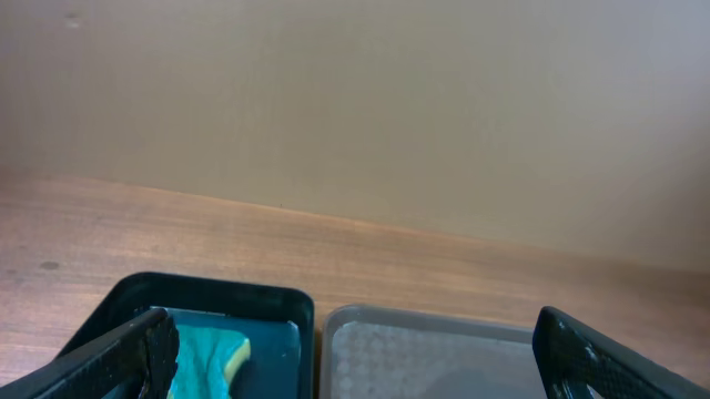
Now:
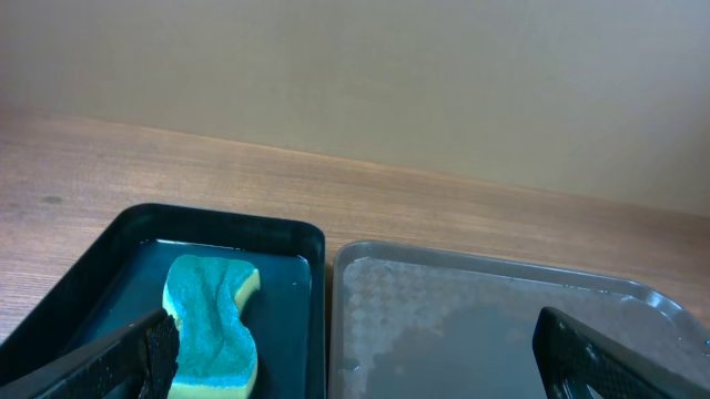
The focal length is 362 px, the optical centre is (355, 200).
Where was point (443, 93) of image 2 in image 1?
[429, 157]
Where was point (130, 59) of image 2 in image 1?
[134, 125]
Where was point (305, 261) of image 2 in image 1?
[295, 327]
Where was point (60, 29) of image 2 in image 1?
[71, 100]
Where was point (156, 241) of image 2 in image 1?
[150, 308]
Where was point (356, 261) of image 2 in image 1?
[345, 325]
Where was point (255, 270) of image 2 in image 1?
[246, 341]
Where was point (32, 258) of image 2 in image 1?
[26, 329]
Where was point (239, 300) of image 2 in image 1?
[228, 373]
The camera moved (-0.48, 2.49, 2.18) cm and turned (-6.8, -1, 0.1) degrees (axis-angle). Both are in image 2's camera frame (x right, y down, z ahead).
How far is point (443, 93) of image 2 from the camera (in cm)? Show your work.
Match in image 1: (429, 157)
Lens distortion: small
Corrected for the turn = (429, 157) rotated by (6.8, 1, -0.1) degrees = (437, 112)
Disparity in y = 112 - 93 = 19 px
Pixels from centre = 112 - 200 = -88 px
Depth = (focal length · move down - pixels from centre · move ahead) / disparity = (362 · 2.49 - (-88) · 2.18) / 19 = (901.38 - (-191.84)) / 19 = 1093.22 / 19 = 57.5 cm
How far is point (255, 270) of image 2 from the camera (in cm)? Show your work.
Match in image 1: (246, 341)
Lens distortion: small
Corrected for the turn = (246, 341) rotated by (6.8, 1, -0.1) degrees = (257, 293)
Disparity in y = 293 - 270 = 23 px
Pixels from centre = 293 - 200 = 93 px
Depth = (focal length · move down - pixels from centre · move ahead) / disparity = (362 · 2.49 - 93 · 2.18) / 23 = (901.38 - 202.74) / 23 = 698.64 / 23 = 30.4 cm
